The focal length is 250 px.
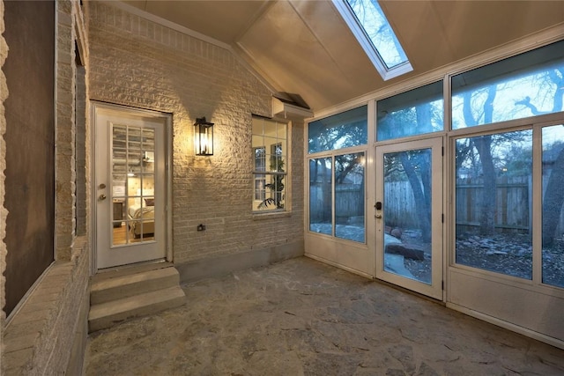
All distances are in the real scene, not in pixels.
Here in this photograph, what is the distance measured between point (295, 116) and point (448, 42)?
2.39 metres

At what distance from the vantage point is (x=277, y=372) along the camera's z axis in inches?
74.4

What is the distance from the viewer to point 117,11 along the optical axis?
3.01 meters

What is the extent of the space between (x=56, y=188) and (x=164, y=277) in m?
1.88

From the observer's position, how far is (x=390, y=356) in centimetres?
204

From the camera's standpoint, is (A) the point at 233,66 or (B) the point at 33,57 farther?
(A) the point at 233,66

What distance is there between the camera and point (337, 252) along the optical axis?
417 cm

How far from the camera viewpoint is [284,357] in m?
2.05

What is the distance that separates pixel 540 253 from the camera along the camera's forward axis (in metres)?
2.26

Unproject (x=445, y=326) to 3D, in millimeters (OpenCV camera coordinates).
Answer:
(1629, 1378, 2451)

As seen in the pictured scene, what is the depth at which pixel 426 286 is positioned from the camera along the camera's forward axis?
301 centimetres

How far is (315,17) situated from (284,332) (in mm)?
3557

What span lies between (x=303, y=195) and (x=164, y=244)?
2563 millimetres

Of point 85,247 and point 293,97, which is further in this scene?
point 293,97

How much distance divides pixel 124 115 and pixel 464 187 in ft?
13.7

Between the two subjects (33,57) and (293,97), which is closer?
(33,57)

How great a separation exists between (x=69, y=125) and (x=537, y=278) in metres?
3.97

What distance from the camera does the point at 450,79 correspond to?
2818 millimetres

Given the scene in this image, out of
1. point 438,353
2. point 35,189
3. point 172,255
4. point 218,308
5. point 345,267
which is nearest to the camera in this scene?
point 35,189

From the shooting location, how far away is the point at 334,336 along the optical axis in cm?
230

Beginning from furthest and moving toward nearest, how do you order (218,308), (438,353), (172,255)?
(172,255) > (218,308) > (438,353)

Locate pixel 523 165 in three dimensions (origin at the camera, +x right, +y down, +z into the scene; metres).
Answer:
(2.33, -0.22, 2.37)

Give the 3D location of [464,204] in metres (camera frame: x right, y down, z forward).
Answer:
(2.04, 0.19, 2.75)
